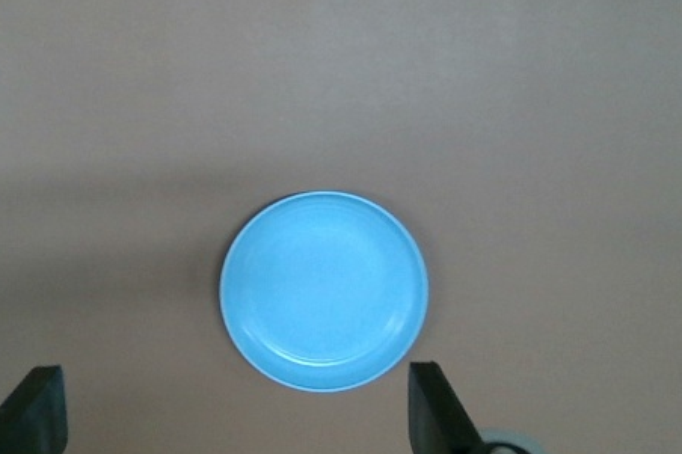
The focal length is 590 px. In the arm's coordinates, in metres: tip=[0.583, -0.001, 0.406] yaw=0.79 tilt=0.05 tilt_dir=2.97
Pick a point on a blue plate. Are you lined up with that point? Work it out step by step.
Blue plate: at (323, 290)
Where the gripper would land: (273, 188)
Gap right in the picture ≈ 0.048 m
Gap up in the picture ≈ -0.100 m
Picture right, in the arm's axes = (cos(yaw), sin(yaw)) = (cos(0.79), sin(0.79)) = (0.704, 0.710)
Picture up, in the arm's axes = (-sin(yaw), cos(yaw)) = (-0.710, 0.704)
Move = gap right × picture right + gap up × picture up = 0.048 × (0.704, 0.710) + (-0.100) × (-0.710, 0.704) = (0.105, -0.036) m
Target = tip + move = (0.583, -0.001) + (0.105, -0.036) = (0.688, -0.037) m
Distance to move = √(0.105² + (-0.036)²) = 0.111 m
Lined up (within 0.02 m)? 0.111 ≥ 0.02, so no
